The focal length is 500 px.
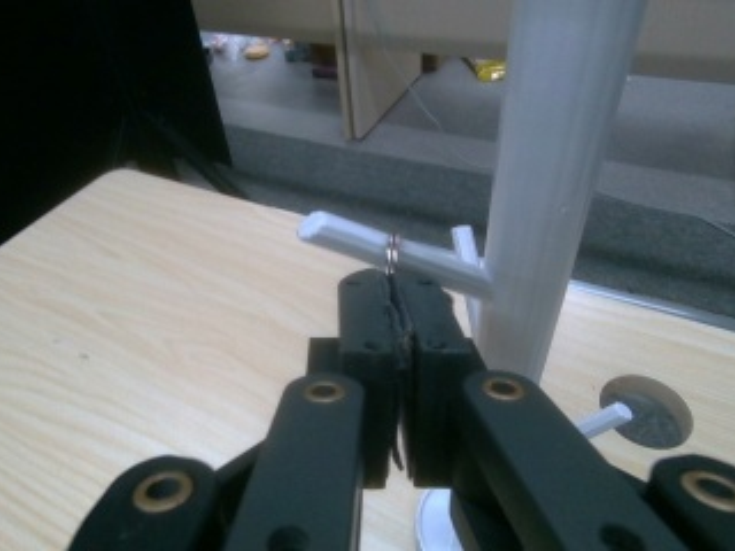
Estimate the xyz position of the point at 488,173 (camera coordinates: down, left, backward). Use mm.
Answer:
(-323, -378, -1597)

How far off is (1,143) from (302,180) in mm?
1008

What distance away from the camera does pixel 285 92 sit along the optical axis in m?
2.09

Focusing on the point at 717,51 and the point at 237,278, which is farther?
the point at 717,51

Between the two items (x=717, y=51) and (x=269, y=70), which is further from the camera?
(x=269, y=70)

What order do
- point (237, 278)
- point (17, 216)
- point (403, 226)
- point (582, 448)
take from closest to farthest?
point (582, 448), point (237, 278), point (17, 216), point (403, 226)

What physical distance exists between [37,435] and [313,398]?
33.1 centimetres

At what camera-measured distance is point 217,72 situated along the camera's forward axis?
231.2 centimetres

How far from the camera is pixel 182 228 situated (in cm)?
45.5

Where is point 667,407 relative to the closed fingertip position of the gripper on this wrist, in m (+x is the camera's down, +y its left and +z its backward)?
(0.074, -0.180, -0.200)

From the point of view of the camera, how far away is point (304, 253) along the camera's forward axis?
1.370 ft

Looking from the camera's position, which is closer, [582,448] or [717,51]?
[582,448]

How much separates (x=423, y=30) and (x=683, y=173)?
897 mm

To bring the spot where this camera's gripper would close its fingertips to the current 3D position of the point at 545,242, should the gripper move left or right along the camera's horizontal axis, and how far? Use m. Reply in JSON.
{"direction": "right", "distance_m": 0.035}

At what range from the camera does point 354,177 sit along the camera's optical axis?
1.76 meters

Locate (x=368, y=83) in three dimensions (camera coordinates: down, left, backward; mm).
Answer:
(-664, -2, -1727)

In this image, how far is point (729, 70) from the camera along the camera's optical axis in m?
1.18

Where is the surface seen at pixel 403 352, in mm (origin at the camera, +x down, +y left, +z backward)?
(13, -6, -85)

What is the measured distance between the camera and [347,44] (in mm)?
1564

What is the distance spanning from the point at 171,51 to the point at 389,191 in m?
0.82

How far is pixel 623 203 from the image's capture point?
1485mm

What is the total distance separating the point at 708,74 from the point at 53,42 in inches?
58.88

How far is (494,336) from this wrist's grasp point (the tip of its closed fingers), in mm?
38

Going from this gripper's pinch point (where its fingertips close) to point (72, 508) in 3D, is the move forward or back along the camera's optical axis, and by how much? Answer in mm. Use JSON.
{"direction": "forward", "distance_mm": 165}

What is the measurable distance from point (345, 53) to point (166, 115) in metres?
0.61

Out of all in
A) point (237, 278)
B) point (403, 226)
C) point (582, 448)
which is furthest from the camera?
point (403, 226)

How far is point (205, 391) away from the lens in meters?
0.33
